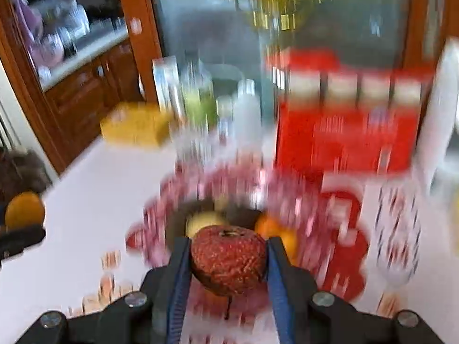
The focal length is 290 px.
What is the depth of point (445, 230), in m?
0.417
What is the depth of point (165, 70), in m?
0.706
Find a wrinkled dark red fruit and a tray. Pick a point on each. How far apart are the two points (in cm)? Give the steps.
Wrinkled dark red fruit: pixel (228, 258), depth ≈ 10.6 cm
Tray: pixel (274, 184), depth ≈ 48.4 cm
Difference across the image ≈ 7.9 cm
Depth difference = 48.4 - 10.6 = 37.8 cm
Straight-line distance = √(difference across the image² + depth difference²) = √(7.9² + 37.8²) = 38.6 cm
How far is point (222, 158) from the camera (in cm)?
62.3
